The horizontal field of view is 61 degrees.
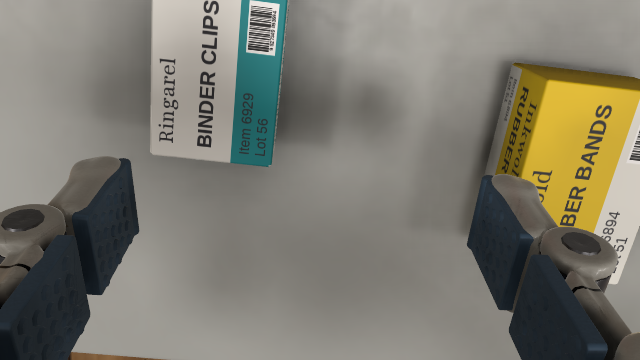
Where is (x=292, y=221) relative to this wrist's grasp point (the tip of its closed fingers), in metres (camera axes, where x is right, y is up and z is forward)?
(-0.011, -0.012, 0.140)

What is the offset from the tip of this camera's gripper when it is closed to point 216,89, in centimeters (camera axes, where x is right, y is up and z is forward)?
(-3.7, 4.5, 7.4)

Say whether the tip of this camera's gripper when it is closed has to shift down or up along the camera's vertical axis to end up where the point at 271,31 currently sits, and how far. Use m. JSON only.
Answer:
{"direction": "up", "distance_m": 0.066}

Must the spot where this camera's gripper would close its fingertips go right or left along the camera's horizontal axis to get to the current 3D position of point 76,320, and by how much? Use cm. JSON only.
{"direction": "left", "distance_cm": 4.7}

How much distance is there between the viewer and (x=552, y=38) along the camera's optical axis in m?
0.249

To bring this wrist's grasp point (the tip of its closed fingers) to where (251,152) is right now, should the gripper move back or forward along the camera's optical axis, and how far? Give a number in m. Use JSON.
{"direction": "forward", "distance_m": 0.084}

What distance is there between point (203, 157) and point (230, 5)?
0.061 meters

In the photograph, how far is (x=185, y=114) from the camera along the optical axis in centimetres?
21.7

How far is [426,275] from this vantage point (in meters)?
0.294

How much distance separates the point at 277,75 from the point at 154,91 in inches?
1.91

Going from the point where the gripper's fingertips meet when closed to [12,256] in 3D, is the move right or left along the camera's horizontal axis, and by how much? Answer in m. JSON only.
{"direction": "left", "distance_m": 0.055}

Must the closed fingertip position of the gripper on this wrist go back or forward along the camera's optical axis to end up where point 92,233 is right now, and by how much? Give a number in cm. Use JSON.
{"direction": "back", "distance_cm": 2.2}

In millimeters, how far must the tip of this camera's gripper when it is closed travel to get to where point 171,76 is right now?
102

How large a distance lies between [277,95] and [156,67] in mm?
48

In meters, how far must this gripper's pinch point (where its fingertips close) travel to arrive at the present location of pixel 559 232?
0.060

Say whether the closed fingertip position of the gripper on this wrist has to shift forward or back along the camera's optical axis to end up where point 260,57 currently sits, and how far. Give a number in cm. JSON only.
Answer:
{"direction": "forward", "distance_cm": 7.0}

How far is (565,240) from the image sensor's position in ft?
0.376

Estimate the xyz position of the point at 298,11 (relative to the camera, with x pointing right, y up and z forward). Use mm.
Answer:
(-10, 75, 242)

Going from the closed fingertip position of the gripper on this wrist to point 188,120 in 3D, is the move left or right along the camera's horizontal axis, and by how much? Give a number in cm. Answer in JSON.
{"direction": "left", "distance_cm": 4.9}

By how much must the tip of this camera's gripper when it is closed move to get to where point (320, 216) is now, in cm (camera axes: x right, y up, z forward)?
(0.4, -0.9, 14.0)
